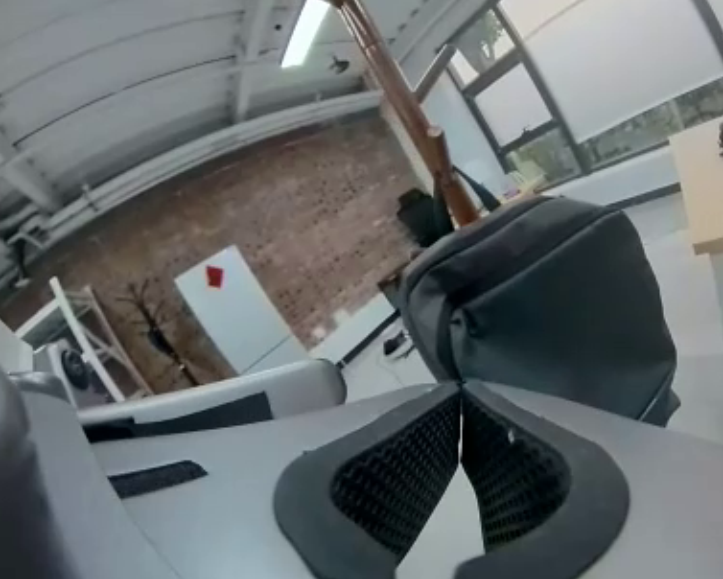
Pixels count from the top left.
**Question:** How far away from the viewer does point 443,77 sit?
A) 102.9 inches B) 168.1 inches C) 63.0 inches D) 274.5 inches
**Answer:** A) 102.9 inches

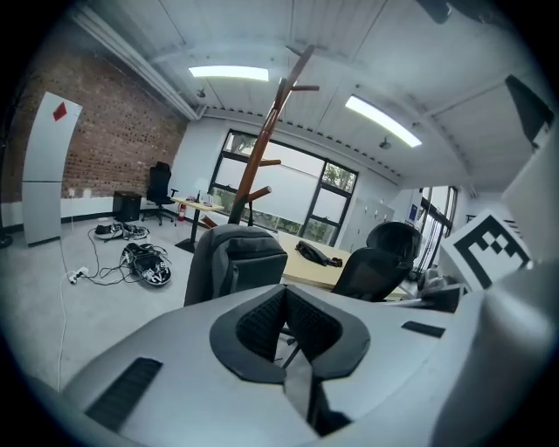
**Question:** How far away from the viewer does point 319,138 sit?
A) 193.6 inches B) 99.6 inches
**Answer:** B) 99.6 inches

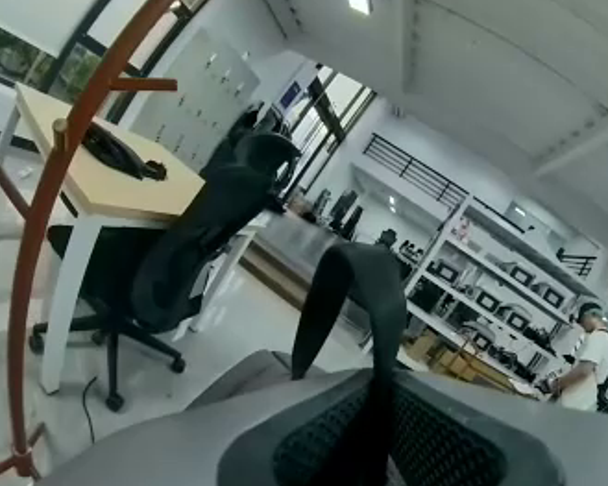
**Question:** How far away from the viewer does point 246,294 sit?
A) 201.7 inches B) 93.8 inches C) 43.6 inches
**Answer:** B) 93.8 inches

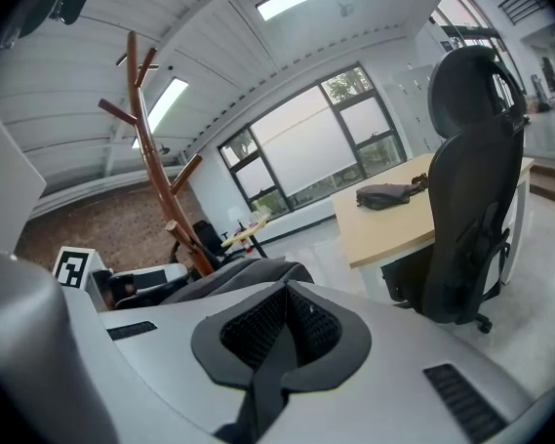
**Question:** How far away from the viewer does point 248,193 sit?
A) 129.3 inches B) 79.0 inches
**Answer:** A) 129.3 inches

